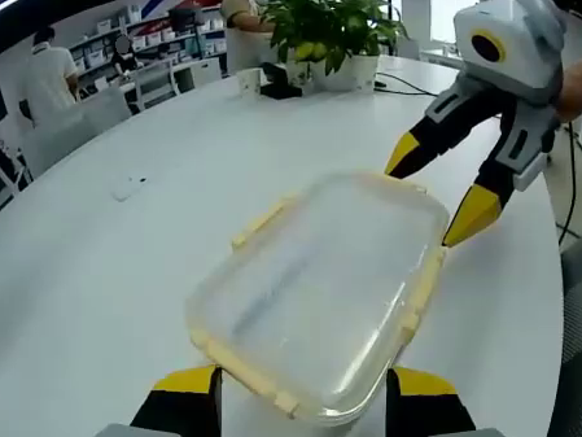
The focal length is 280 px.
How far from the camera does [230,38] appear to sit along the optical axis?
4.128 feet

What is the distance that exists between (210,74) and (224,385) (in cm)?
336.8

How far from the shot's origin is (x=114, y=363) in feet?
0.565

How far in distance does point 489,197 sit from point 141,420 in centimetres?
20.6

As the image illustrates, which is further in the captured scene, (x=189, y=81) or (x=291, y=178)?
(x=189, y=81)

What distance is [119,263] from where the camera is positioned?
0.864 feet

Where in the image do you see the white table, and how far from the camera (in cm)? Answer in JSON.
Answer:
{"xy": [90, 272], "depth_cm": 25.7}

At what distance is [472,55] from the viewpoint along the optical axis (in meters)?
0.138

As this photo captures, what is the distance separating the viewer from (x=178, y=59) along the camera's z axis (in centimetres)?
404.5

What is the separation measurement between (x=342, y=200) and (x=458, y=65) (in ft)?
9.332

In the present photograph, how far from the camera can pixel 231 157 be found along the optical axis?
16.67 inches

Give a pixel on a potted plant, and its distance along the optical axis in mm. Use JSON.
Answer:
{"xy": [329, 34], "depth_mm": 583}

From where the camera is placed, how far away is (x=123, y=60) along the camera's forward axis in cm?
344.4

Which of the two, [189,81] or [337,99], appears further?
[189,81]

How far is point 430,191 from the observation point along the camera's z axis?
12.32 inches

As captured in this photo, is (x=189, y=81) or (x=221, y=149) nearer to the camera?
(x=221, y=149)

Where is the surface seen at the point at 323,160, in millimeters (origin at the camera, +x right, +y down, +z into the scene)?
(46, -84, 389)

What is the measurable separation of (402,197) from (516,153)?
0.097 meters

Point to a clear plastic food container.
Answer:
[318, 292]

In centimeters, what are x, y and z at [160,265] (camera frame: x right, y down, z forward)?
(-13.5, 4.5, 25.7)
